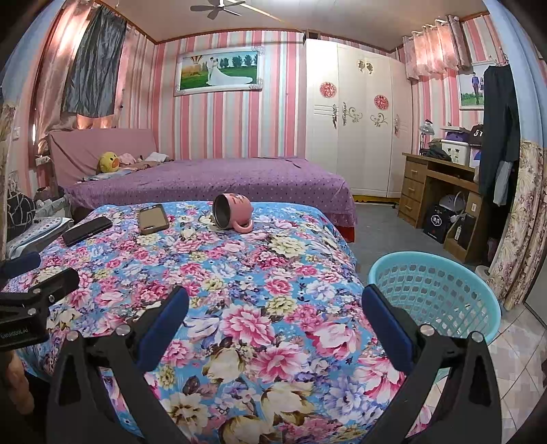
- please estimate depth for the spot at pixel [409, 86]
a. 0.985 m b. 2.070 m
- b. 2.070 m
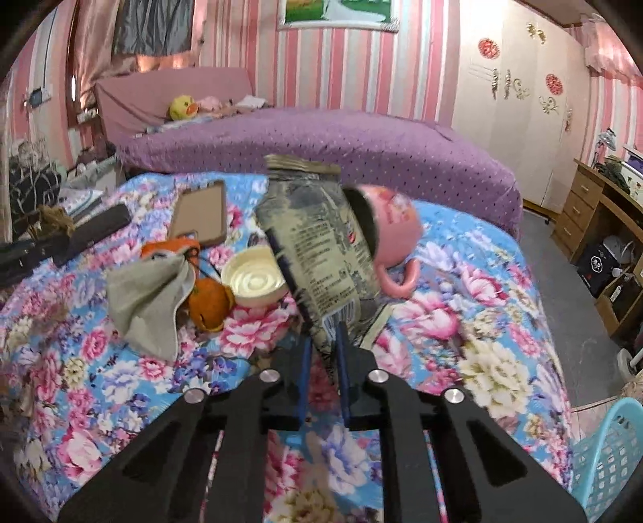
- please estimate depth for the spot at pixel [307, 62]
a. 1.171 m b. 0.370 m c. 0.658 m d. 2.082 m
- d. 2.082 m
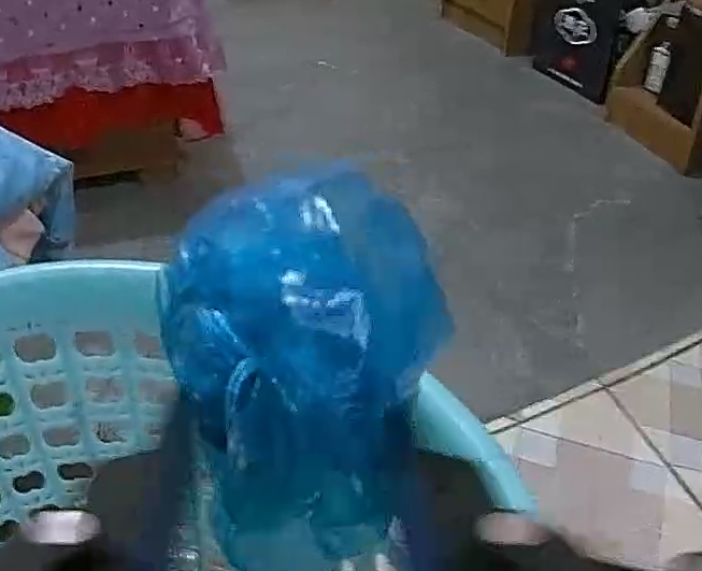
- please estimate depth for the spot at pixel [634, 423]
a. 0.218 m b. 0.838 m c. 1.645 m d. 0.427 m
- b. 0.838 m
